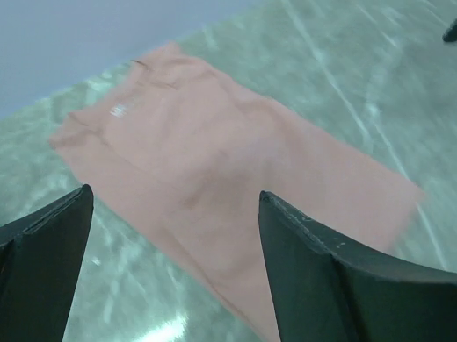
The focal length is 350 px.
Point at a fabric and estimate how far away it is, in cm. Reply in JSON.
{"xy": [181, 149], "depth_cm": 46.1}
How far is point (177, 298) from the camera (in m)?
0.372
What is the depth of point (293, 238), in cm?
10.0
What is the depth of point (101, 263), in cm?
39.7
